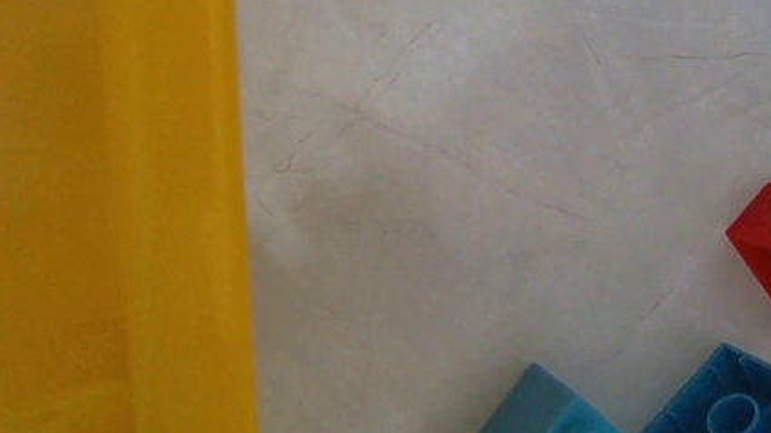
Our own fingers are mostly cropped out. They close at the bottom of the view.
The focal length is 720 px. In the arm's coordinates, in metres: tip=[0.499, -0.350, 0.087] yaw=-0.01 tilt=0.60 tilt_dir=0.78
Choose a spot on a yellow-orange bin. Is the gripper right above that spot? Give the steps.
Yellow-orange bin: at (92, 161)
Spot straight below the gripper: (365, 308)
Error right in the image ≈ -0.047 m
Error up in the image ≈ 0.032 m
Image right, in the arm's axes = (cos(yaw), sin(yaw)) = (cos(-0.01), sin(-0.01)) = (1.000, -0.010)
Image up, in the arm's axes = (-sin(yaw), cos(yaw)) = (0.010, 1.000)
Move = error right × image right + error up × image up = -0.047 × (1.000, -0.010) + 0.032 × (0.010, 1.000) = (-0.047, 0.032) m
New position = tip + move = (0.499, -0.350) + (-0.047, 0.032) = (0.452, -0.318) m
Distance to move = √((-0.047)² + 0.032²) = 0.057 m
Lined up (within 0.02 m)? 0.057 ≥ 0.02, so no
